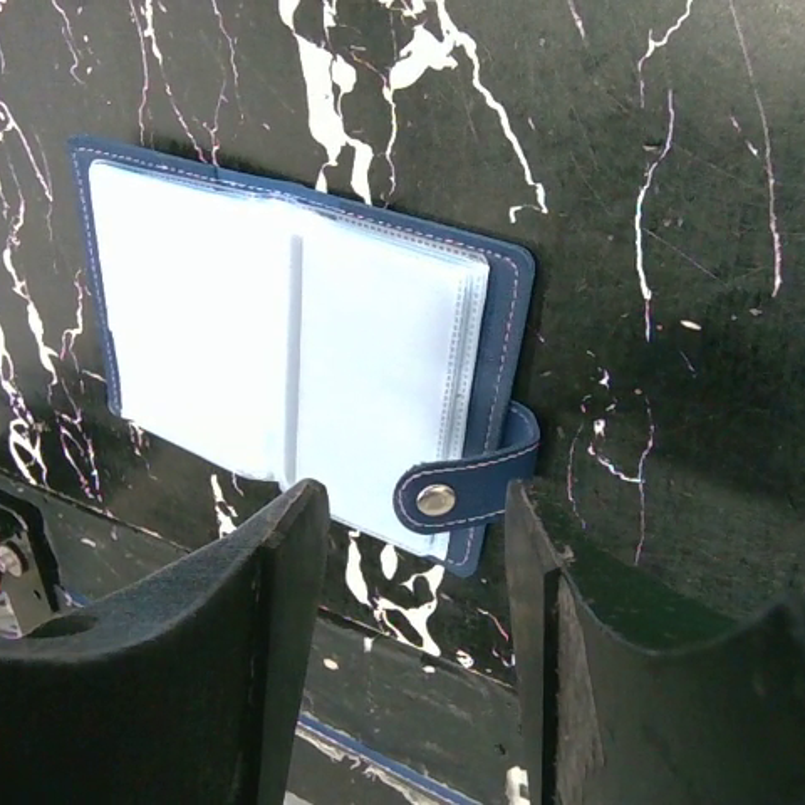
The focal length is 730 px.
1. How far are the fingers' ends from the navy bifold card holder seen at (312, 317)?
3.1 inches.
